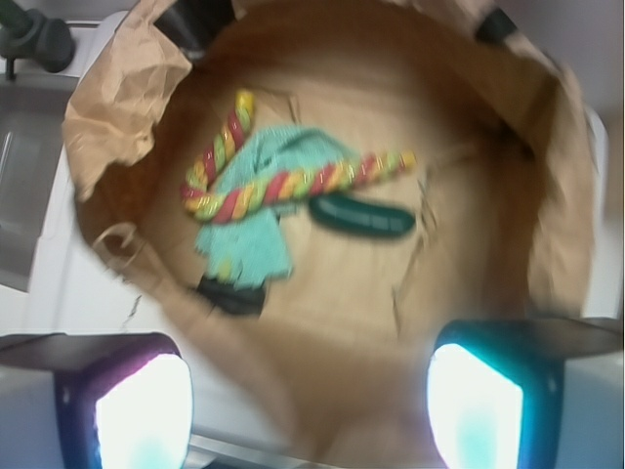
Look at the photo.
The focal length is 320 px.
Operator: The spot at pixel column 571, row 252 is how far from the plastic pickle at column 363, row 218? Report lengths in centimetres.
Robot: Just about 12.1 centimeters.
Operator: Is the spot at pixel column 121, row 163 set back farther from the camera than the plastic pickle at column 363, row 218? True or false?
Robot: False.
Operator: From where the camera stands, is the spot at pixel column 276, row 199 or the spot at pixel column 104, row 145 closer?
Robot: Looks like the spot at pixel column 104, row 145.
Operator: The spot at pixel column 364, row 40 — depth? Report lengths in centimetres.
Robot: About 21.7 centimeters.
Operator: Quick sanity check: the spot at pixel column 571, row 252 more than 23 centimeters out from the camera? True or false?
Robot: False.
